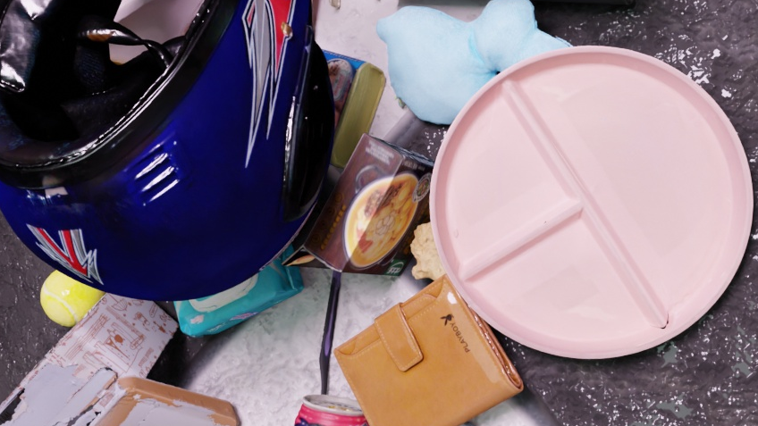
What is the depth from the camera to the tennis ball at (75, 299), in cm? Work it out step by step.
Edges: (41, 286), (91, 308)
Physical size parallel to the image plane ≈ 5.7 cm
Apparent size = √((91 - 41)² + (308 - 286)²) = 55 px
Focal length ≈ 820 px
Depth = focal length · physical size / apparent size = 820 · 5.7 / 55 = 85.0 cm
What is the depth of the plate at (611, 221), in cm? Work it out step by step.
Edges: (430, 203), (754, 203)
Physical size parallel to the image plane ≈ 24.1 cm
Apparent size = 754 - 430 = 324 px
Depth = focal length · physical size / apparent size = 820 · 24.1 / 324 = 61.0 cm
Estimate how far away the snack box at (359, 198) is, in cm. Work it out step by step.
Edges: (411, 152), (340, 273)
Physical size parallel to the image plane ≈ 11.6 cm
Apparent size = √((411 - 340)² + (273 - 152)²) = 140 px
Depth = focal length · physical size / apparent size = 820 · 11.6 / 140 = 67.9 cm
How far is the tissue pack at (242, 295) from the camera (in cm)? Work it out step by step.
Edges: (178, 326), (298, 269)
Physical size parallel to the image plane ≈ 12.5 cm
Apparent size = √((298 - 178)² + (326 - 269)²) = 133 px
Depth = focal length · physical size / apparent size = 820 · 12.5 / 133 = 77.1 cm
